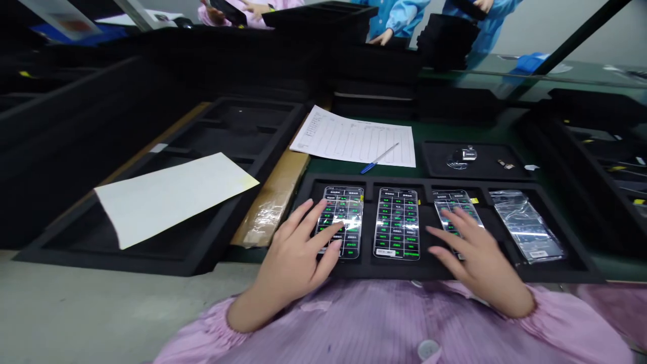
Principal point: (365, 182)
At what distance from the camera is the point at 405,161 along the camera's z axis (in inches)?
15.42

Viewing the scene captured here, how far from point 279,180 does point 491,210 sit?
17.10 inches

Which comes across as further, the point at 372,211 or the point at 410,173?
the point at 410,173

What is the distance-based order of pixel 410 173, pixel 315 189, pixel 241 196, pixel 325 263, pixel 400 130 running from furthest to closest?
pixel 400 130 > pixel 410 173 > pixel 315 189 > pixel 241 196 > pixel 325 263

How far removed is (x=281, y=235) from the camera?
0.198 metres

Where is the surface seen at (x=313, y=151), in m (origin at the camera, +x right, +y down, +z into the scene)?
(-0.120, -0.094, 0.372)

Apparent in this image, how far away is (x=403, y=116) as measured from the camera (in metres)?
0.488

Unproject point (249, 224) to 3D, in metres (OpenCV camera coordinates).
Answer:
(-0.196, 0.095, 0.270)

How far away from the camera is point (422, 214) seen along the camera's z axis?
29.9cm

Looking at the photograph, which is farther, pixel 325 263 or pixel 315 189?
pixel 315 189

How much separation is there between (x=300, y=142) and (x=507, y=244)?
47.2 centimetres

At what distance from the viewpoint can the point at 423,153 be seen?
15.47 inches

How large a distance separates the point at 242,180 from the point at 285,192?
72 mm

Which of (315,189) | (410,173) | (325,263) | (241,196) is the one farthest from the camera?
(410,173)

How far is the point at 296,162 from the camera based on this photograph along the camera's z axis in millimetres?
351

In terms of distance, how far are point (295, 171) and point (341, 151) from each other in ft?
0.419

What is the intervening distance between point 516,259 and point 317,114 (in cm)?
57.7

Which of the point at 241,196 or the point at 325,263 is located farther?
the point at 241,196

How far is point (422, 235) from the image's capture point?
0.278 meters

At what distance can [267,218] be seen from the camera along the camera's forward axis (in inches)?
10.92

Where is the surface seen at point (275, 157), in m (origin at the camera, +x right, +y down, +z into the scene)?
(-0.189, -0.069, 0.337)

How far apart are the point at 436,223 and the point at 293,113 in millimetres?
458

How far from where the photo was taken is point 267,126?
36.4 cm
